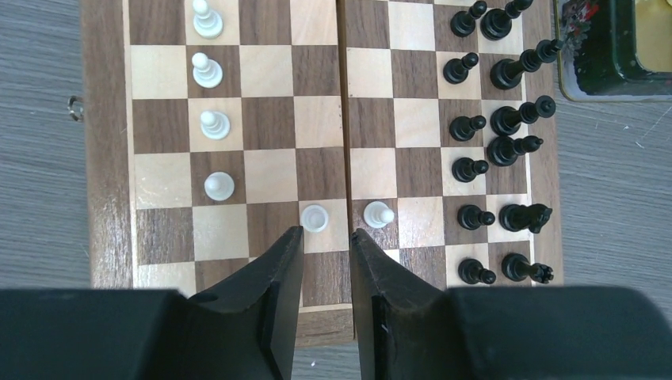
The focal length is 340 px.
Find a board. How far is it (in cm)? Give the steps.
Location: (339, 126)
Edge pixels: (87, 172), (556, 172)
Apparent size = 556 - 87 = 469 px
True size ~ 28.5 cm
Depth = focal length * true size / apparent size = 340 * 28.5 / 469 = 20.7 cm
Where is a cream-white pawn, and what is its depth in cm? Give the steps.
Location: (220, 186)
Edge pixels: (204, 186), (234, 186)
Apparent size = 234 - 204 = 30 px
True size ~ 1.6 cm
Depth = focal length * true size / apparent size = 340 * 1.6 / 30 = 18.1 cm
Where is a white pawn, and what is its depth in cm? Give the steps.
Location: (379, 215)
Edge pixels: (367, 205), (387, 224)
Apparent size = sqrt((387 - 367)**2 + (224 - 205)**2) = 28 px
True size ~ 1.7 cm
Depth = focal length * true size / apparent size = 340 * 1.7 / 28 = 20.6 cm
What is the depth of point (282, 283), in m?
0.09
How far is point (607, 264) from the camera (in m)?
0.26
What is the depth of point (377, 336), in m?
0.06
